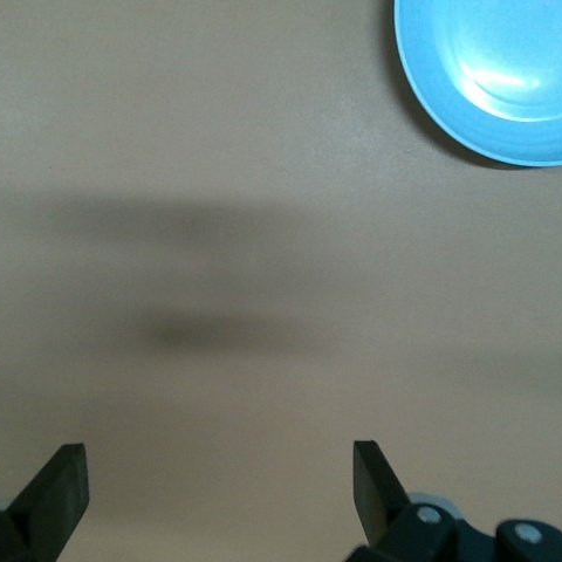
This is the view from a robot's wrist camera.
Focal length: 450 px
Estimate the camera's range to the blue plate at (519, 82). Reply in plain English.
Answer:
Maybe 0.29 metres.
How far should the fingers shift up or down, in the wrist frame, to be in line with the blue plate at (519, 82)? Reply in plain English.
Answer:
0.17 metres up.
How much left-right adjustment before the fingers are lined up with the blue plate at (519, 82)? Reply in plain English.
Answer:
My estimate is 0.19 metres to the right.
